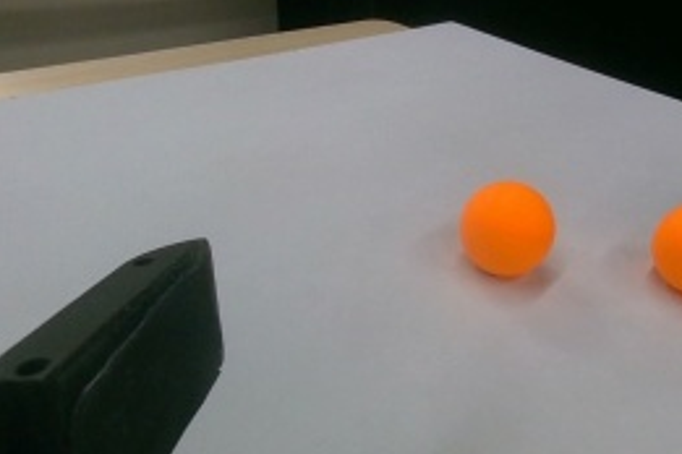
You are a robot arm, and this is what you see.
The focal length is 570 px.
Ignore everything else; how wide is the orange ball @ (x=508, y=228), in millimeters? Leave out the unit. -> 38
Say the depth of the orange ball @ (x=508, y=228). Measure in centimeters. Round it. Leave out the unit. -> 23
